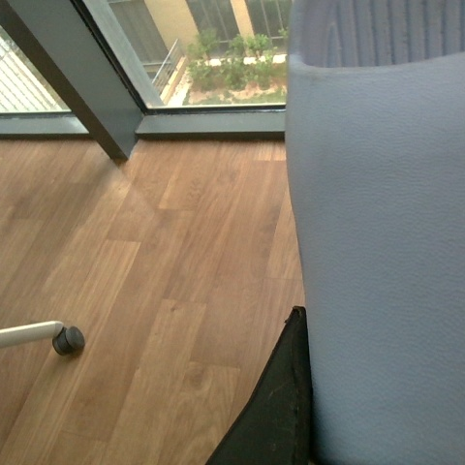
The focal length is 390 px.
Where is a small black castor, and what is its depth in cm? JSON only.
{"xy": [69, 343], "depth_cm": 75.6}
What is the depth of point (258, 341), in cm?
70.0
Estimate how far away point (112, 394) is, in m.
0.707
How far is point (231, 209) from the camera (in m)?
0.899
